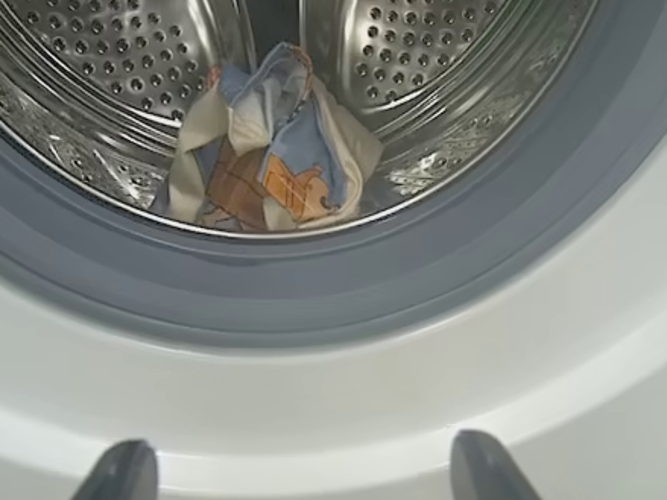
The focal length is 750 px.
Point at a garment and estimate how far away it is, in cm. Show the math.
Position in the image: (274, 160)
Endpoints: (186, 117), (365, 176)
Apparent span = sqrt((365 - 186)^2 + (176 - 117)^2) = 188 px
Physical span: about 10.3 cm
Distance = focal length * physical span / apparent span = 750 * 10.3 / 188 = 41.1 cm
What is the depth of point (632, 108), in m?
0.276
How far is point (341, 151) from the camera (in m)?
0.414
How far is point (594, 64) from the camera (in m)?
0.286
